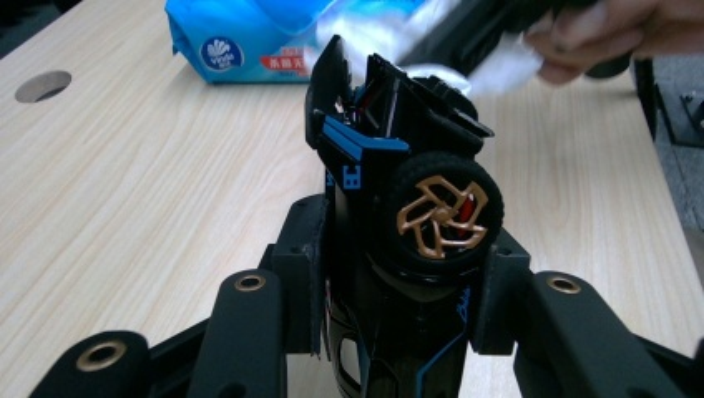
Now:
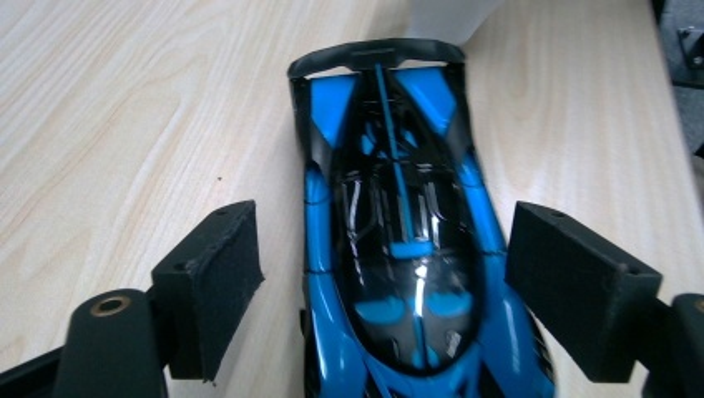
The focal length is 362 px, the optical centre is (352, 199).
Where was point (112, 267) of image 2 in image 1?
hidden
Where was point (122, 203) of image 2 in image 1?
hidden
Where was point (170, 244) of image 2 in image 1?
hidden
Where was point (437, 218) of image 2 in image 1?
hidden
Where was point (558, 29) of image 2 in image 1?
[579, 151]
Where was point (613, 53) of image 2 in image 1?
[624, 172]
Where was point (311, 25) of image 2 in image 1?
hidden
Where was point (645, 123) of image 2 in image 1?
[655, 231]
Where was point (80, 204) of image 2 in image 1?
hidden
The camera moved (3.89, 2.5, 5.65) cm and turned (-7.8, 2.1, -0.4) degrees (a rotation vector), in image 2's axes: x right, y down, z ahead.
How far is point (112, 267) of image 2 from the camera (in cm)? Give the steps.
Same point in image 1: hidden, so can't triangulate
Estimated depth ≈ 13.7 cm
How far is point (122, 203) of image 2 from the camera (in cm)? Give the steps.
Same point in image 1: hidden, so can't triangulate
Estimated depth ≈ 15.0 cm
